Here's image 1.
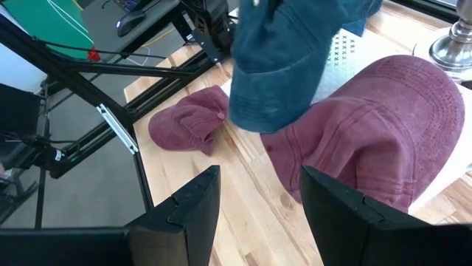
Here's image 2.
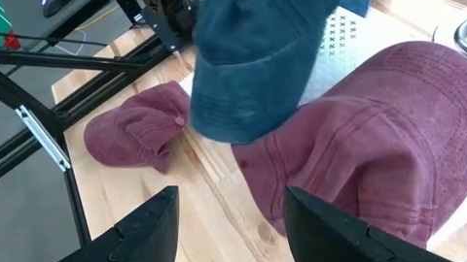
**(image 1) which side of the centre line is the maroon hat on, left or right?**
Right.

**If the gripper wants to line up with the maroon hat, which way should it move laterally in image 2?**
Right.

